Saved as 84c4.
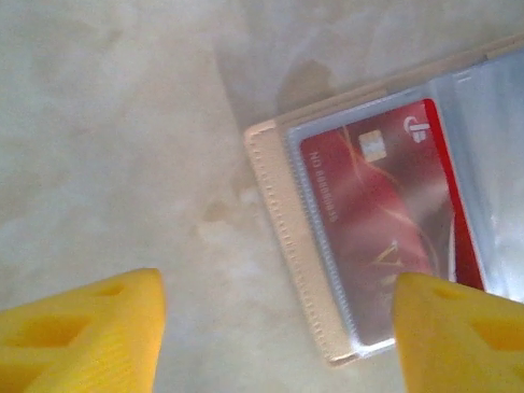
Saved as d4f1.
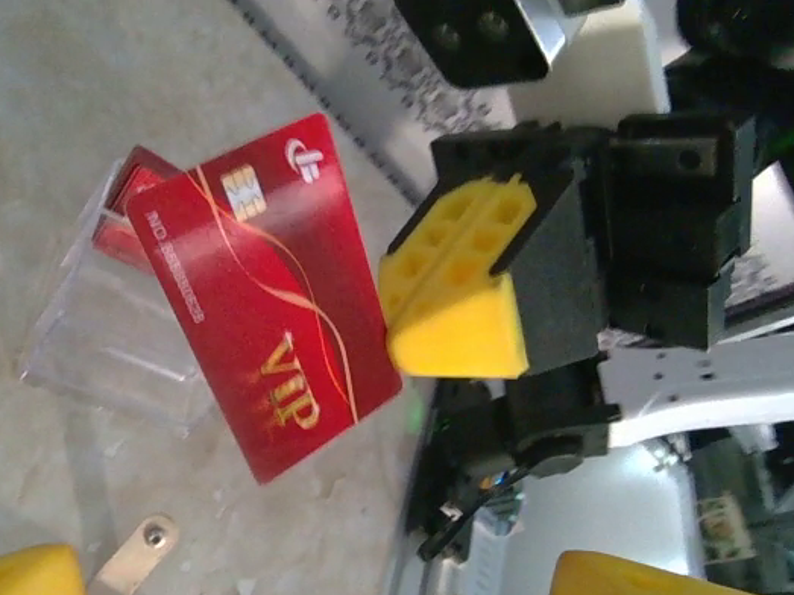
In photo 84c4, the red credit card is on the right.
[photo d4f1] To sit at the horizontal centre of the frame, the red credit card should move right.
